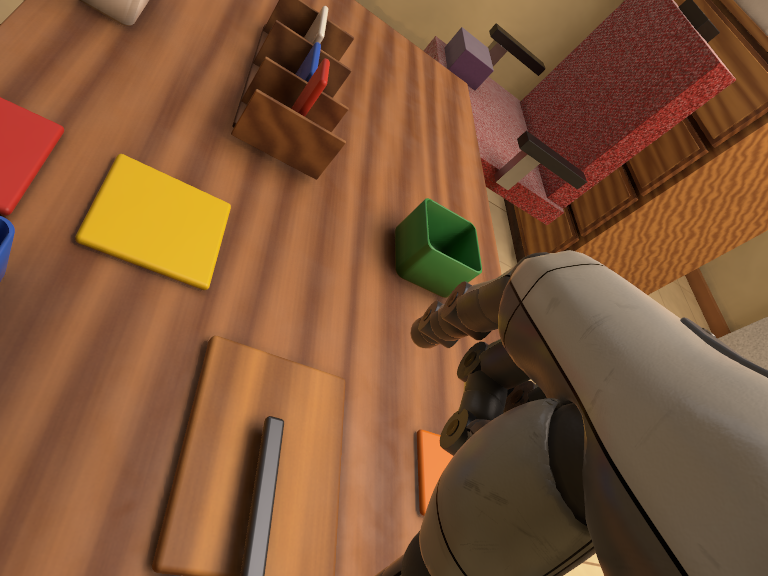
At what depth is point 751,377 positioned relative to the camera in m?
0.080

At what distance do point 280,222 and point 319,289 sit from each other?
7.9 cm

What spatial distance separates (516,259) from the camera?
2551 millimetres

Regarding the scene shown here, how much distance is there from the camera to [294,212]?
531 mm

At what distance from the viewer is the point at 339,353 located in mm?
470

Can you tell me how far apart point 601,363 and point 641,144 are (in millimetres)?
1820

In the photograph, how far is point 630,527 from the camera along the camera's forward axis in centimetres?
7.2

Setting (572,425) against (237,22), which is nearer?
(572,425)

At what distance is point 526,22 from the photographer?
288.6 cm

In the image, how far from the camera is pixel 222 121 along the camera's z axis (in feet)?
1.758

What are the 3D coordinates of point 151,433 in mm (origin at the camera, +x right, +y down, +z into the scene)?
(-152, 95, 339)

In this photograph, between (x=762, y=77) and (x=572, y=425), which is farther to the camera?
(x=762, y=77)

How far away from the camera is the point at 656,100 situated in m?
1.590

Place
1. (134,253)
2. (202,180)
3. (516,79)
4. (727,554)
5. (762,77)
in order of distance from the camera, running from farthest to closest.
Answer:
(516,79) → (762,77) → (202,180) → (134,253) → (727,554)

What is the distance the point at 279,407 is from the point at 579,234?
6.909 feet

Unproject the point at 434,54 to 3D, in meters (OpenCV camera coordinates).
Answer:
(0.191, -0.882, 1.953)

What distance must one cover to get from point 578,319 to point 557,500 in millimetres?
35

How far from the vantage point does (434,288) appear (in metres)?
0.590

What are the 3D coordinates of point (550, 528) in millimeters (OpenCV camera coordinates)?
(29, 42, 90)

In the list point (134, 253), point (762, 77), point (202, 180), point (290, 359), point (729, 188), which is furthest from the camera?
point (729, 188)

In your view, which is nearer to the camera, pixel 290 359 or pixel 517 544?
pixel 517 544

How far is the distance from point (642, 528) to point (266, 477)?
0.305 meters

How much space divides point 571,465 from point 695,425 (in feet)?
0.075
